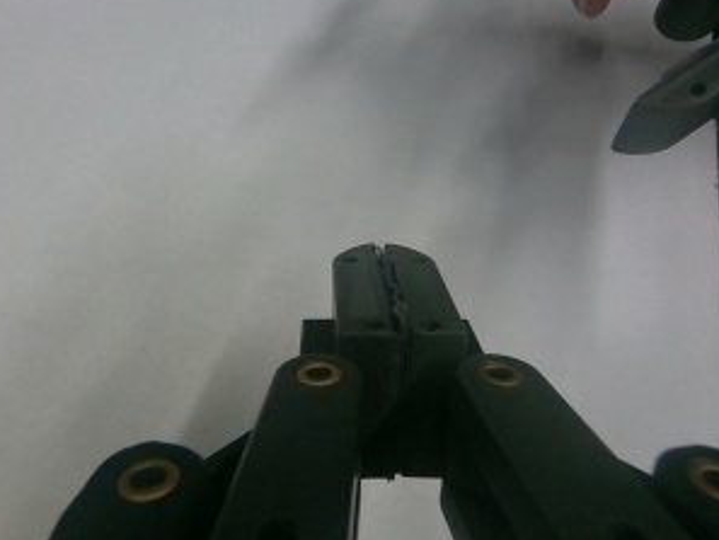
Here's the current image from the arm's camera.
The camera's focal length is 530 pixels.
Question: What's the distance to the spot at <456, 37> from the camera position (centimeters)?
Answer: 23 cm.

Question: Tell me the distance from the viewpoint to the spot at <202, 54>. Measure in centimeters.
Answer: 20 cm.

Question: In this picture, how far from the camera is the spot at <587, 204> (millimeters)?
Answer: 201 mm.

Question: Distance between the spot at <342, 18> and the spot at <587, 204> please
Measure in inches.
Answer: 5 in.

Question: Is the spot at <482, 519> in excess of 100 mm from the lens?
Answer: No.

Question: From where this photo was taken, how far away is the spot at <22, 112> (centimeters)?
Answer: 18 cm.

